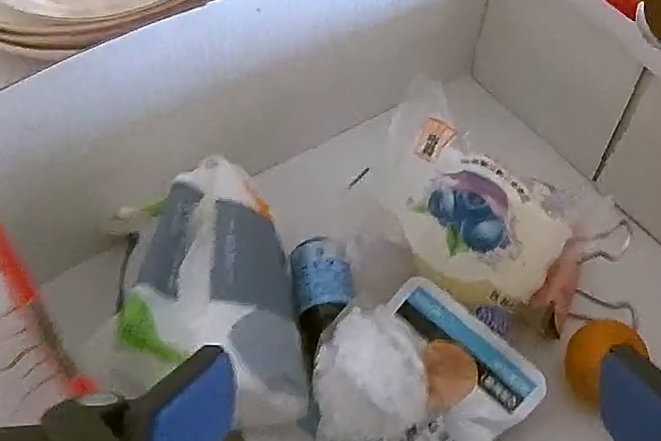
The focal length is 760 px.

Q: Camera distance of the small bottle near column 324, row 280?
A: 294 millimetres.
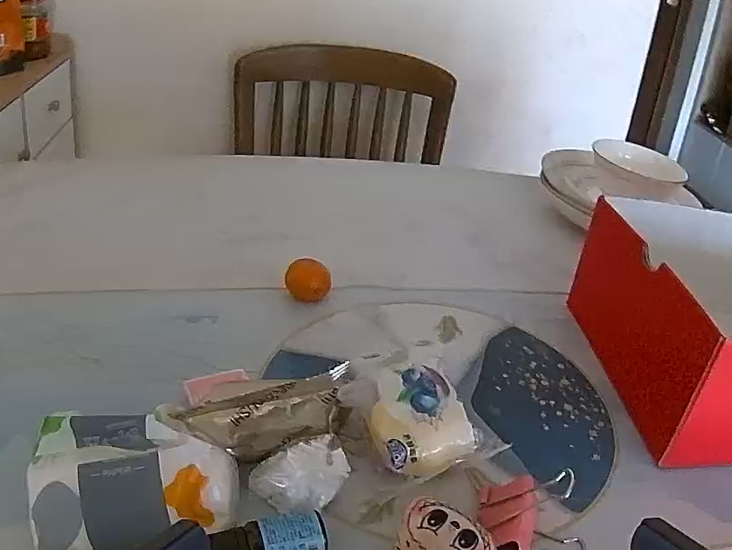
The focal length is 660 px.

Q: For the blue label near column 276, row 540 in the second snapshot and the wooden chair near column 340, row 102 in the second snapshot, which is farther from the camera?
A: The wooden chair.
